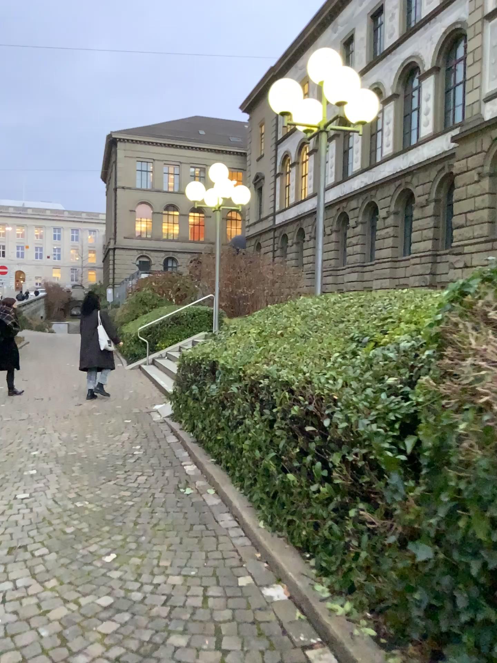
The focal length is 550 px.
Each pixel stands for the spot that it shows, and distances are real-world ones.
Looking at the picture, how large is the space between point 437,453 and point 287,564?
1.25m

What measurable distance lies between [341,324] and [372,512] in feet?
6.58

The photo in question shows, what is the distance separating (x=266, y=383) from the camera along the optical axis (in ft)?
12.8

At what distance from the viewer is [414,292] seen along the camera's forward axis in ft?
13.7

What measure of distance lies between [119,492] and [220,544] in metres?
1.24

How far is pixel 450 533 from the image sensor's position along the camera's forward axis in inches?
74.4

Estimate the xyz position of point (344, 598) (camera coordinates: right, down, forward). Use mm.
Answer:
(442, 1251, 2502)

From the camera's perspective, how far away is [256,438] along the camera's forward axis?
12.2 ft

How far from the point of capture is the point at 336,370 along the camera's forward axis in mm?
3326

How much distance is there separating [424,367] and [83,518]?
97.8 inches

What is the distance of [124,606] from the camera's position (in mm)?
2652

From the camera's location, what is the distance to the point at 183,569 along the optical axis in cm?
302

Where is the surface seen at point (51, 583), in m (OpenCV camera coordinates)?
(-1.02, 1.35, 2.87)

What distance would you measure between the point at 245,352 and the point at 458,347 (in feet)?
9.01

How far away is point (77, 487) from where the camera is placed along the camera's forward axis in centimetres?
438

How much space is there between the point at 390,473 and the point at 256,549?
3.99 feet

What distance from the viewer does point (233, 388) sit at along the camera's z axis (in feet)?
14.6

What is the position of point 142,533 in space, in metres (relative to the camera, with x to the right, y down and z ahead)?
(-0.67, 1.34, 3.51)
